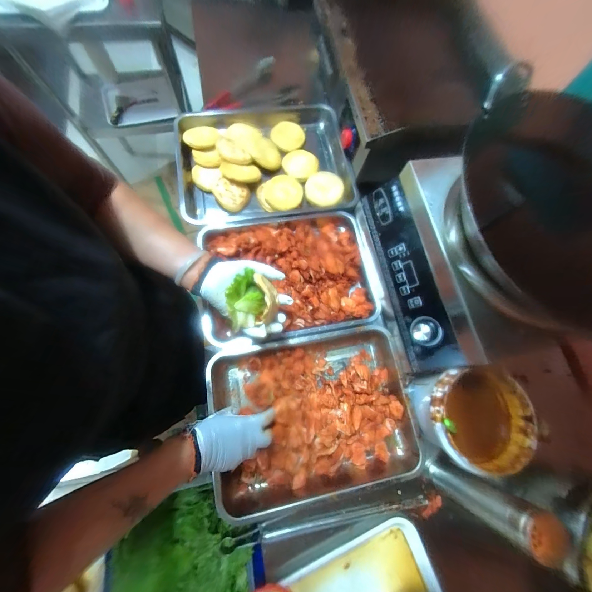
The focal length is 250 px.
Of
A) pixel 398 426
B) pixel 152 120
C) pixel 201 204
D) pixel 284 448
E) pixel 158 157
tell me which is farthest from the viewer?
pixel 158 157

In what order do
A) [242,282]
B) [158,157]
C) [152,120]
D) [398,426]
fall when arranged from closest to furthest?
[242,282] → [398,426] → [152,120] → [158,157]

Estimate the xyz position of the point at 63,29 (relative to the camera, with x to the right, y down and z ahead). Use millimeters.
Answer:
(-1080, -1234, 1161)

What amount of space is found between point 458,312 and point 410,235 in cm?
21.2

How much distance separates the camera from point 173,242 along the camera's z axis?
397 millimetres

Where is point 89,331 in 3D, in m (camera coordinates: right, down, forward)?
(-0.196, 0.033, 0.238)

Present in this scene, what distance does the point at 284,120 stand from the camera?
2.828ft

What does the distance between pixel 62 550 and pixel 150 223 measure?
403 millimetres

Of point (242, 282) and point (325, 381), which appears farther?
point (325, 381)

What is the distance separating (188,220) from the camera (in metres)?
0.607

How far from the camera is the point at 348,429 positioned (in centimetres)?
49.7

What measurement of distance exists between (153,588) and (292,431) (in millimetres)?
367

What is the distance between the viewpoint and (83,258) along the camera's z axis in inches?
9.35

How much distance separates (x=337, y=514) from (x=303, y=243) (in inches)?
22.51

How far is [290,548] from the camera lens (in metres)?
0.475

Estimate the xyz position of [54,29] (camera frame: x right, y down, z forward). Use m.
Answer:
(-1.116, -1.233, 1.157)

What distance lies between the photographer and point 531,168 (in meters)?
0.703

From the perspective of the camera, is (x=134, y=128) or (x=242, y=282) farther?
(x=134, y=128)

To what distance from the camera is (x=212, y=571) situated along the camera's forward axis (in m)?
0.493

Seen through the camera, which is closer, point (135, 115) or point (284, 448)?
point (284, 448)

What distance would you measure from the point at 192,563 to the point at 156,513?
4.66 inches

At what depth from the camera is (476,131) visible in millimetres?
619

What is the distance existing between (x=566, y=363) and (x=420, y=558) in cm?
64.4
